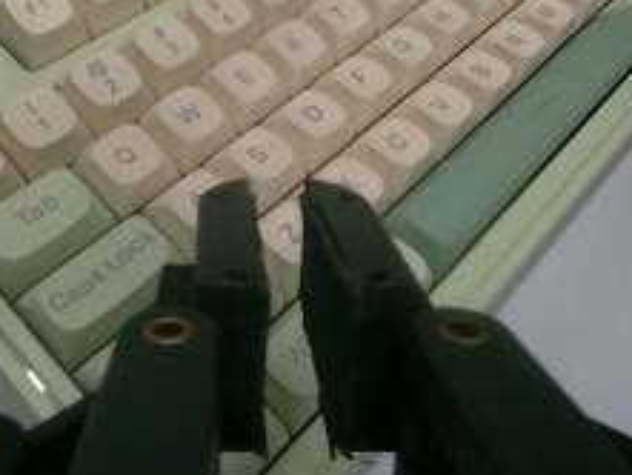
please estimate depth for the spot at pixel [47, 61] Its depth is about 14.4 cm.
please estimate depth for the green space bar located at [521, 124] Its depth is about 16.7 cm.
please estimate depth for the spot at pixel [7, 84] Its depth is about 13.8 cm.
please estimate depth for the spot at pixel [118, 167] Its depth is about 13.1 cm.
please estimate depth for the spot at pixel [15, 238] Its depth is about 11.6 cm.
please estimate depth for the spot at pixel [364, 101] Its depth is about 15.7 cm.
